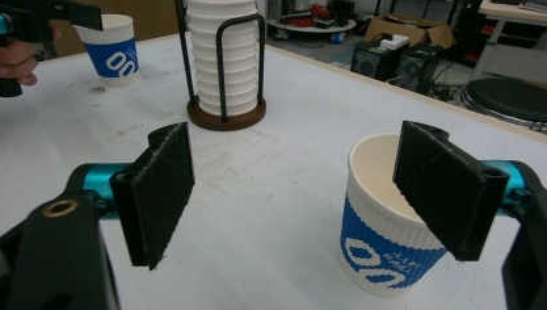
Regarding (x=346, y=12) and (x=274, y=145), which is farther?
(x=346, y=12)

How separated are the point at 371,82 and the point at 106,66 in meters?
0.425

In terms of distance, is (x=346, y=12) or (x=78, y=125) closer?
(x=78, y=125)

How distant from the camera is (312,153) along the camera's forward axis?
325 millimetres

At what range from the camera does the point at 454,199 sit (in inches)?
2.97

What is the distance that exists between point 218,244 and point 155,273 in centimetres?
4.9

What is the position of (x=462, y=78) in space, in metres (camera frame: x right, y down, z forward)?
(1.446, -0.589, 2.175)

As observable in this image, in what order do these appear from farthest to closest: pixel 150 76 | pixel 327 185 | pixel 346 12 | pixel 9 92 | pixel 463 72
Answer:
pixel 346 12, pixel 463 72, pixel 150 76, pixel 9 92, pixel 327 185

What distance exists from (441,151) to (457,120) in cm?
38.2

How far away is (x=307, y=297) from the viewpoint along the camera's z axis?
19.5cm

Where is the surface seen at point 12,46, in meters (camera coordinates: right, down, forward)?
(-0.271, -0.113, 0.292)

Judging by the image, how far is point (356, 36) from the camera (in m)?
3.080

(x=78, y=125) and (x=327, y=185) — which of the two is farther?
(x=78, y=125)

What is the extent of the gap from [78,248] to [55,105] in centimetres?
44.4

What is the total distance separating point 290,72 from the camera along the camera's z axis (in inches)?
20.21

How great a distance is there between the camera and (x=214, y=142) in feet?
1.097

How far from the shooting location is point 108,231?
0.756 ft

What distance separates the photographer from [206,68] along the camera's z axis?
32.8 cm

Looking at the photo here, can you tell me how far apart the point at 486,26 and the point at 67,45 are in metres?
2.951

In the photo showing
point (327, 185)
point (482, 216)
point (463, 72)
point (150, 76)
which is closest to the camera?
point (482, 216)

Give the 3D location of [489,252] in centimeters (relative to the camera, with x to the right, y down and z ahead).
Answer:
(17.4, 7.9, 22.8)

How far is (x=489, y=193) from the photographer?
2.60 inches

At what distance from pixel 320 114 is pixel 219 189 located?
19.1cm
